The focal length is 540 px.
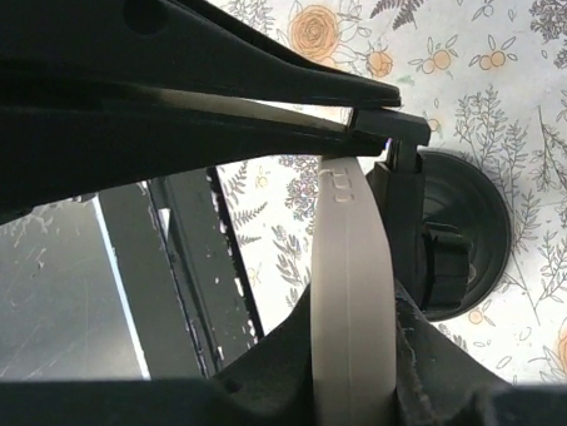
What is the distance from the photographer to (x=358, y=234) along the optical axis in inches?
3.44

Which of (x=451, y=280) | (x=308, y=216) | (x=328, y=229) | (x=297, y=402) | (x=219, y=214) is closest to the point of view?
(x=297, y=402)

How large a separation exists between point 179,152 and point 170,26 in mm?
27

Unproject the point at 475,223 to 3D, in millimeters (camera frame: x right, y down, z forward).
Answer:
(120, 7, 327)

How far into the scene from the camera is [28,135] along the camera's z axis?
0.101 meters

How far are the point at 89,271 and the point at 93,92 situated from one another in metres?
0.438

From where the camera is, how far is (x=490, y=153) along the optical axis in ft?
1.100

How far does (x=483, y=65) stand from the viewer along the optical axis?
0.334 metres

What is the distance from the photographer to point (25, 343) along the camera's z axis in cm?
57.6

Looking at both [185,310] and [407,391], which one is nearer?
[407,391]

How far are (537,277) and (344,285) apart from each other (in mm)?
292

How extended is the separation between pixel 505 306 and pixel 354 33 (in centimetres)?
21.3

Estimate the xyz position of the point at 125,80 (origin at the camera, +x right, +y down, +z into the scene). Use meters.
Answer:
(-0.030, -0.026, 0.112)

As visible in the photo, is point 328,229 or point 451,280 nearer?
point 328,229

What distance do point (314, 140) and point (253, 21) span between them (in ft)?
0.993

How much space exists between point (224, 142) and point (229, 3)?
1.084 feet

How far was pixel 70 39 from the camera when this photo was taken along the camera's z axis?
10.1cm

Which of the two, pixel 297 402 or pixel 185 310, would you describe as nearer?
pixel 297 402

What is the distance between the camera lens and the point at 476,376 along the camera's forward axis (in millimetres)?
76

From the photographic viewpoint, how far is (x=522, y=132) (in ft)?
1.063

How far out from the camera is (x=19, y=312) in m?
0.577

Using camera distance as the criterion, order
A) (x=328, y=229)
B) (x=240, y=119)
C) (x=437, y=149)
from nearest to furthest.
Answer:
(x=328, y=229) < (x=240, y=119) < (x=437, y=149)

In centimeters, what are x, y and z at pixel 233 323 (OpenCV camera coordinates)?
(-3.9, 8.9, 44.8)
